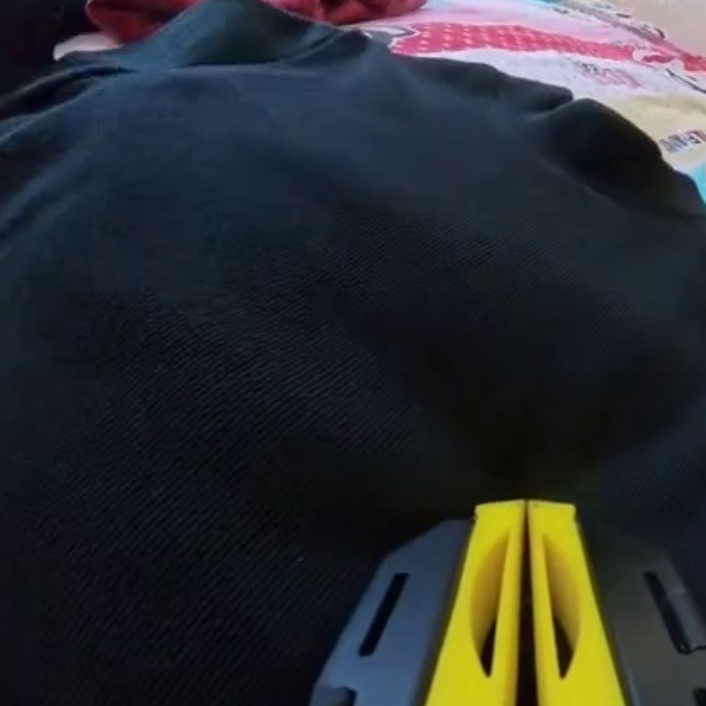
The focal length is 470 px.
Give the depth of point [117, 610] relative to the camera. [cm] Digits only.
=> 11.0
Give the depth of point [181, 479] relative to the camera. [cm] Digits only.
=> 13.1
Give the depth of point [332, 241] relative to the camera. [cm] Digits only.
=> 19.1
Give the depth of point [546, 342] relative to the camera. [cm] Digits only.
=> 17.4
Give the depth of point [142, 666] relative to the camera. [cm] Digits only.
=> 10.3
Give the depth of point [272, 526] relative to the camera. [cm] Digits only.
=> 12.6
